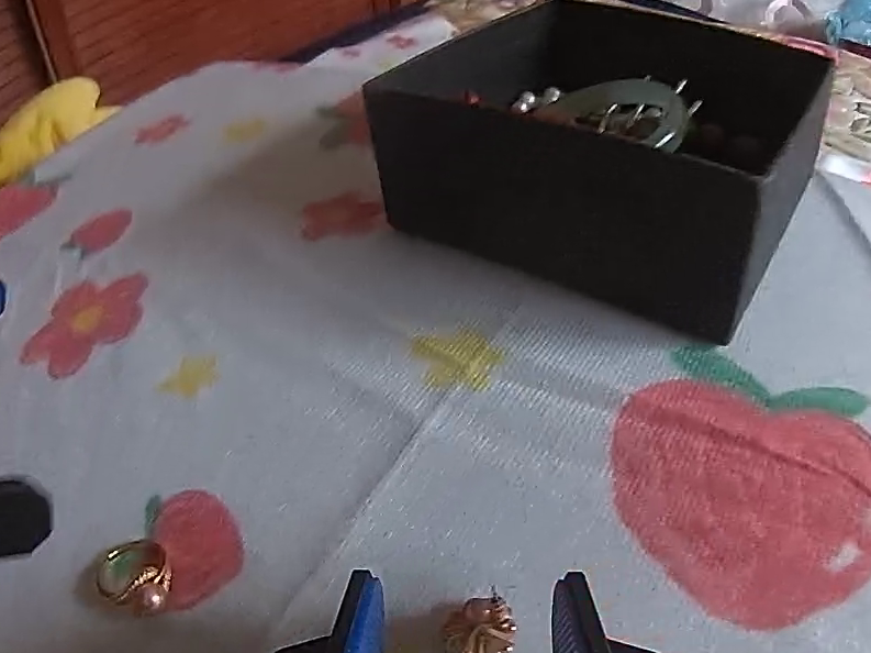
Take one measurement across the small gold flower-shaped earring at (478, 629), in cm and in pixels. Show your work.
Actual span ≈ 1.5 cm
Opposite edges: (445, 641), (513, 618)
Span in pixels = √((513 − 445)² + (641 − 618)²) = 72 px
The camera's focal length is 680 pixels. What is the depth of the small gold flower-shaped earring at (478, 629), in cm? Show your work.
Depth = focal length × actual span / span in pixels = 680 × 1.5 / 72 = 14.2 cm
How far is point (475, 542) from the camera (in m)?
0.153
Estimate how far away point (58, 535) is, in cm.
16.1
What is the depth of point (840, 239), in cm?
21.9
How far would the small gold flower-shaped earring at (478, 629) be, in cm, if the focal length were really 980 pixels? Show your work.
Depth = focal length × actual span / span in pixels = 980 × 1.5 / 72 = 20.4 cm
